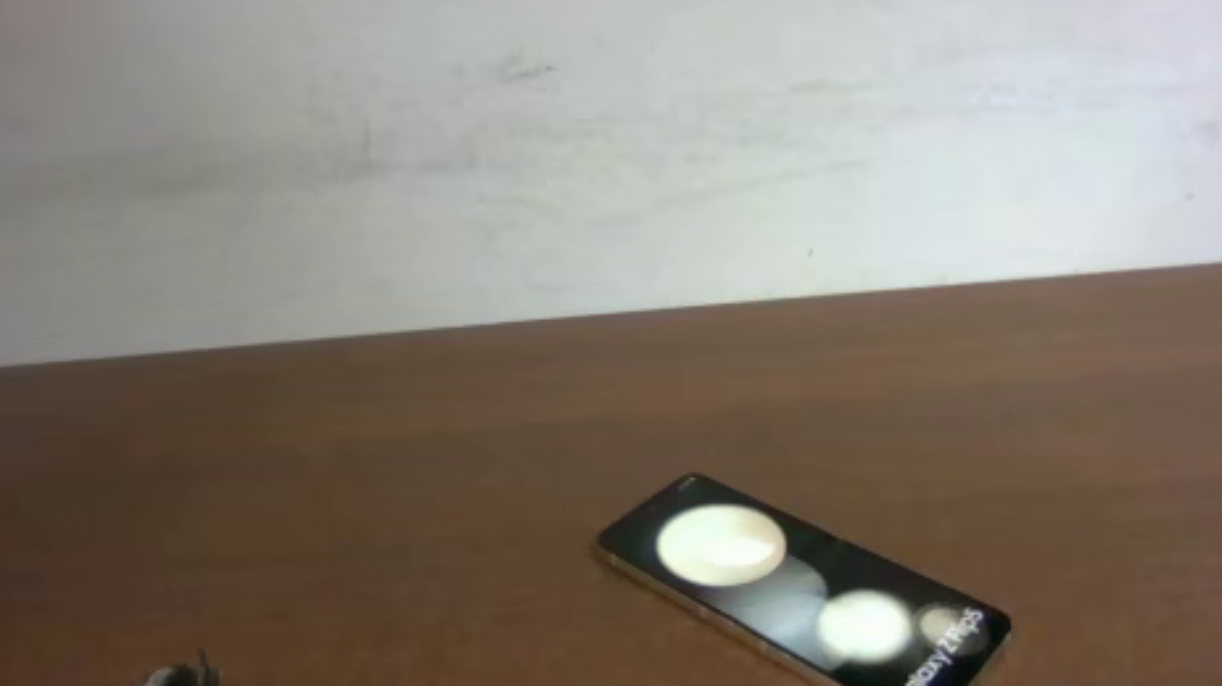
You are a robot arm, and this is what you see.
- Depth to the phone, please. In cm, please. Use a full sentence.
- The image puts the phone at a depth of 32.4 cm.
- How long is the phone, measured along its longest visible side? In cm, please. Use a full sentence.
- At full length, the phone measures close to 16.5 cm.
